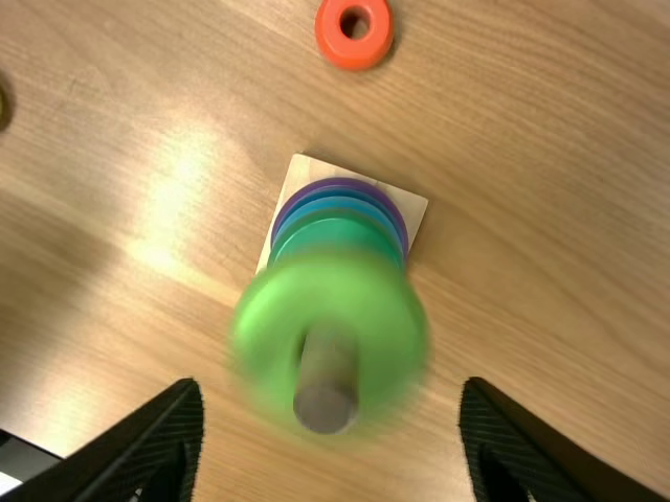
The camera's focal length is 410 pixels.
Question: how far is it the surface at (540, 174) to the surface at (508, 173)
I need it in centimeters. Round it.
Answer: 2

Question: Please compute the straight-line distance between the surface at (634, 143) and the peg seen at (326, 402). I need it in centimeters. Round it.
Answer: 27

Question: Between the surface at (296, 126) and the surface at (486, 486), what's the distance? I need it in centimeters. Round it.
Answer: 22

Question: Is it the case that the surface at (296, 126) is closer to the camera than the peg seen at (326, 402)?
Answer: No

